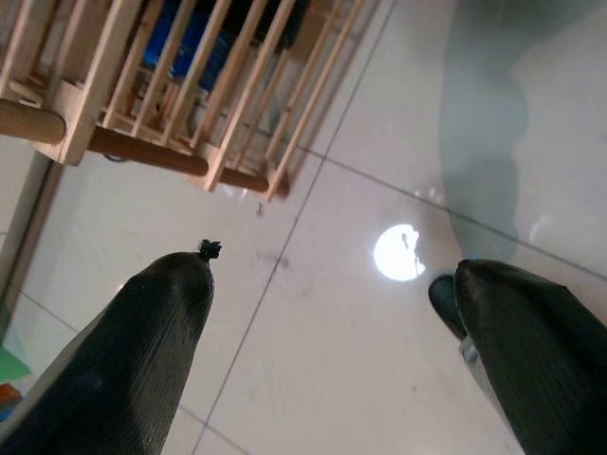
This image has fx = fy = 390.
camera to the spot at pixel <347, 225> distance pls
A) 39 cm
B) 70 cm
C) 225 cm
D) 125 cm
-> B)
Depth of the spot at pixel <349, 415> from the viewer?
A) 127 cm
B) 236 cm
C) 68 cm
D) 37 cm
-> C)
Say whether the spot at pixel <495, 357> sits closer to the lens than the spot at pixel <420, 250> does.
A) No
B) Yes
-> B)
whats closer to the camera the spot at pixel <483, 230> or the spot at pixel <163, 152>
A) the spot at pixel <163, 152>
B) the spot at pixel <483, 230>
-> A)
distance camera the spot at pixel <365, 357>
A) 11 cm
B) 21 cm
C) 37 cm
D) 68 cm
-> D)
